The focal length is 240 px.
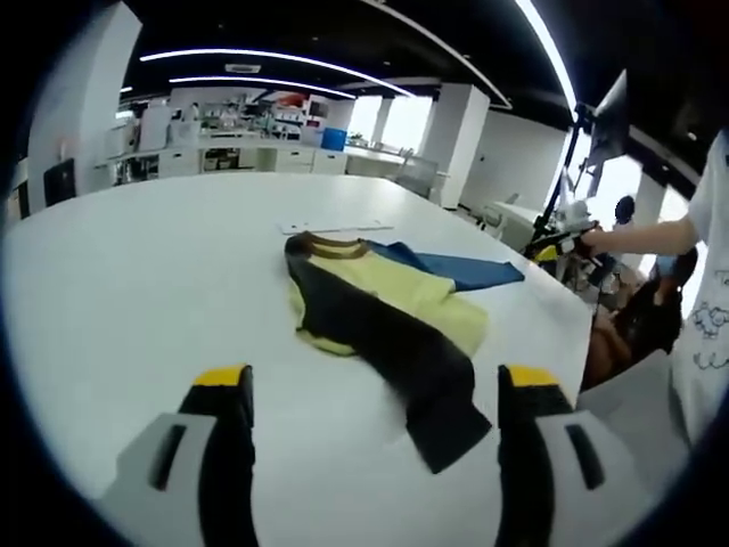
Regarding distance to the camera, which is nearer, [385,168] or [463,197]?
[385,168]

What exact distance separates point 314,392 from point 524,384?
19.0cm

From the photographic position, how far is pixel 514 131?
3.877 m

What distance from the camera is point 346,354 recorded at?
10.09 inches

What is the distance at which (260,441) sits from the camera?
0.145 metres

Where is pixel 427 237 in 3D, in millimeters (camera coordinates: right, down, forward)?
(147, -83, 646)

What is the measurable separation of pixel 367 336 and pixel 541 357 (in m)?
0.307

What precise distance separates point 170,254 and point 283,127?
603.4 cm

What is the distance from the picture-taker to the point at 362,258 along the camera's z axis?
1.465 feet

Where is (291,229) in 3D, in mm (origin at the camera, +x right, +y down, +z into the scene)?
(-176, -81, 486)

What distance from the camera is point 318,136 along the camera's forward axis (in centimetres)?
254.0

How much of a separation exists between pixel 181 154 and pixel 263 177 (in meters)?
1.520

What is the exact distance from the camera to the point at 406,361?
0.774ft

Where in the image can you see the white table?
(148,274)

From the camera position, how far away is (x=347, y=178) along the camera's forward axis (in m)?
1.082

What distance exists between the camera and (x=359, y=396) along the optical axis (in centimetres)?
21.5

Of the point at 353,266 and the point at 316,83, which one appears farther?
the point at 316,83

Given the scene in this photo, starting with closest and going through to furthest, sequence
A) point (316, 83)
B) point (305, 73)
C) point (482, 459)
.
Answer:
1. point (482, 459)
2. point (305, 73)
3. point (316, 83)

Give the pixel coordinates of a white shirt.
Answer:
(706,285)
